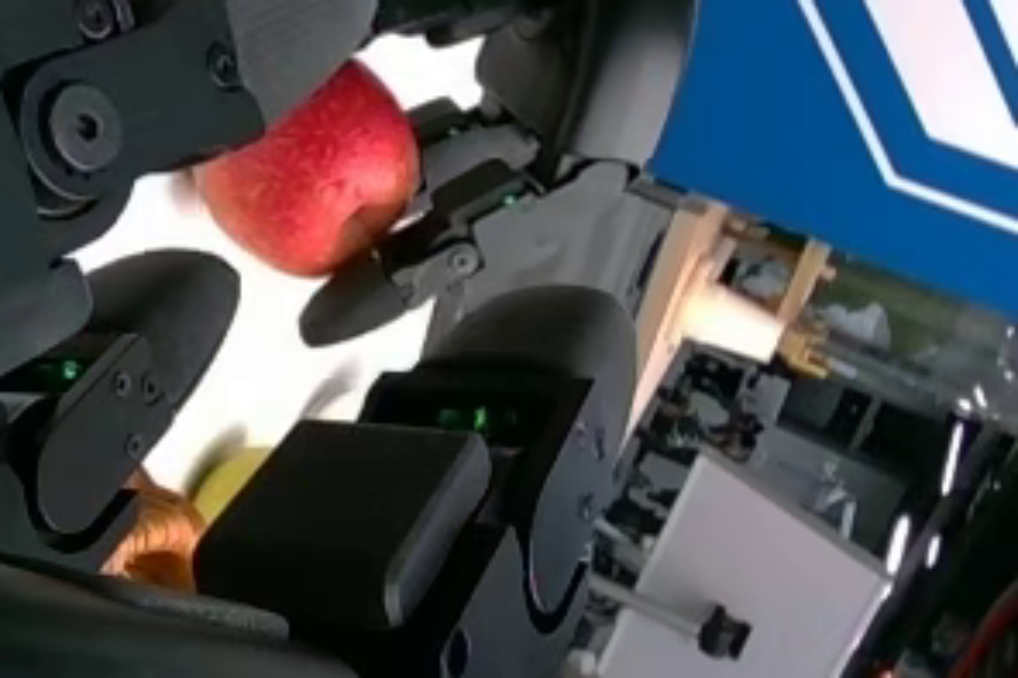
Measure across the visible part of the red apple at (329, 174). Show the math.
Physical size ≈ 6.3 cm
Edges: (238, 239), (403, 122)
Apparent size = √((403 - 238)² + (239 - 122)²) = 202 px
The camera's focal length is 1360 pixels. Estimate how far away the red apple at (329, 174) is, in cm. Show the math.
Distance = focal length × physical size / apparent size = 1360 × 6.3 / 202 = 42.4 cm
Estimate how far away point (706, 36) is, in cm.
111.8
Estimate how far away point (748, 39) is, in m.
1.103
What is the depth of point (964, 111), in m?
1.057
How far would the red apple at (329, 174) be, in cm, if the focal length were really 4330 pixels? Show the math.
Distance = focal length × physical size / apparent size = 4330 × 6.3 / 202 = 135.0 cm
